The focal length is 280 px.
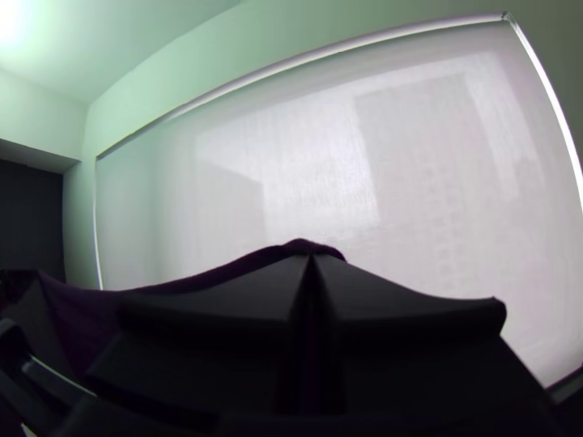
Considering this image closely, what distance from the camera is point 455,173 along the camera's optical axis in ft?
1.921

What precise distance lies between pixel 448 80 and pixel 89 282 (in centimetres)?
175.3

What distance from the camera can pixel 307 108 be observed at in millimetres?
735

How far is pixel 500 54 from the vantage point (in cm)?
51.6

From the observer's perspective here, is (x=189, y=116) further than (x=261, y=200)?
Yes

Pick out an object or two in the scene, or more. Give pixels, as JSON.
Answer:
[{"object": "window blind", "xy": [410, 163]}, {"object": "shirt", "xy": [167, 288]}]

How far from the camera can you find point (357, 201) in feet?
2.228

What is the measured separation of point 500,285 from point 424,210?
28.5 centimetres

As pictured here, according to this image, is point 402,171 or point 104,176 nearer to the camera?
point 402,171

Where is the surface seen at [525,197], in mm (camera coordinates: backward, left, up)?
(-511, -577, 32)

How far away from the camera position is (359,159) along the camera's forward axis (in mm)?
678

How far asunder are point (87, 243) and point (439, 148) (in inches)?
62.02

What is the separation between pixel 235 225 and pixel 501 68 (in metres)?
0.907

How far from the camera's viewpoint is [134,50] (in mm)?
948

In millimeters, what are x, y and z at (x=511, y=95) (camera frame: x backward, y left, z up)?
(-515, -588, 315)

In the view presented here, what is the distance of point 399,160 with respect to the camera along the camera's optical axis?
64.0 cm

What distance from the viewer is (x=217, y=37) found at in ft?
2.833

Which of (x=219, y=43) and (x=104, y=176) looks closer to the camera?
(x=219, y=43)
